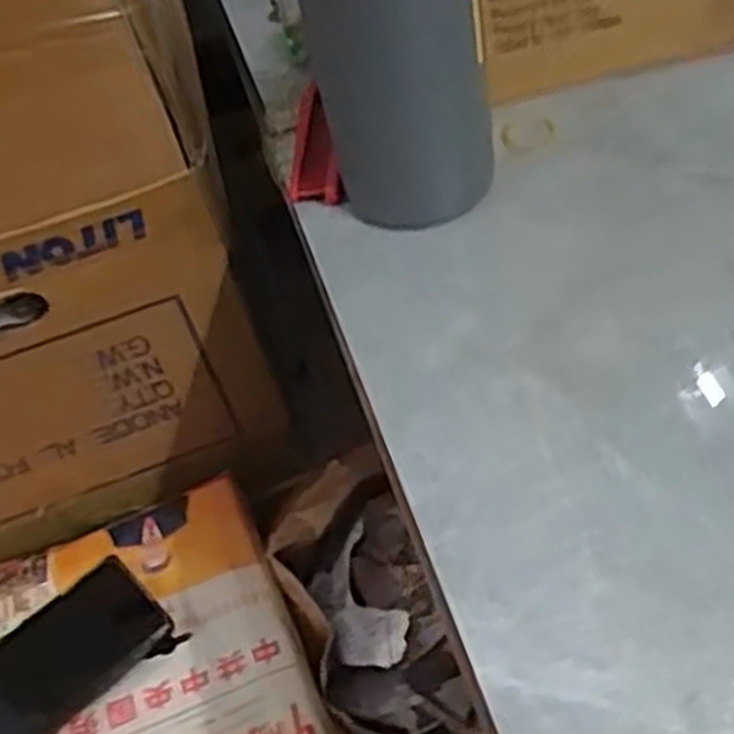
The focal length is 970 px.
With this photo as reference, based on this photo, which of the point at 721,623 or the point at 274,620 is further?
the point at 274,620

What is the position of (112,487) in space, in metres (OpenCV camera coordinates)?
(-0.186, 0.089, 0.763)

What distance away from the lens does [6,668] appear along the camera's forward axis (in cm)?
91.0

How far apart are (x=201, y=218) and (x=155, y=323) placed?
0.09m

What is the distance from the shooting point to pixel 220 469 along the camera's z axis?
2.587 feet

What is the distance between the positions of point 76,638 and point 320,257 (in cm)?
55.5

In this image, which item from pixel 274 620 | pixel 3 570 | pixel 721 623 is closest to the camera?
pixel 721 623

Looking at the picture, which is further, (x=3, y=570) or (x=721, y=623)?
(x=3, y=570)

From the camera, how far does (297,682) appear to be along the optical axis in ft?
2.12

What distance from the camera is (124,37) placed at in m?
0.51

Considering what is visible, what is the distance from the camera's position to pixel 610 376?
0.41 meters

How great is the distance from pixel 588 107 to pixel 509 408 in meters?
0.22

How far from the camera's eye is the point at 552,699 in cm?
33.0

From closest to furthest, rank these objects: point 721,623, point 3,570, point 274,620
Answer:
point 721,623
point 274,620
point 3,570

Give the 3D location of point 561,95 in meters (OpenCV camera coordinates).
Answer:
(0.116, -0.160, 0.550)

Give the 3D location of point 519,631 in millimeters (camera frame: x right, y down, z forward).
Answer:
(56, 95, 348)

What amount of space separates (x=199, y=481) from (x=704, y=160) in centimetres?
46.7

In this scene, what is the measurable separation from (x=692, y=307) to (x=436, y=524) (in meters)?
0.16

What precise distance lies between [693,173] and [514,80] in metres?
0.12

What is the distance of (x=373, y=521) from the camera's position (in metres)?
0.74

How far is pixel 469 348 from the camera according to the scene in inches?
17.27

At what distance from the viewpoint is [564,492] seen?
382 millimetres
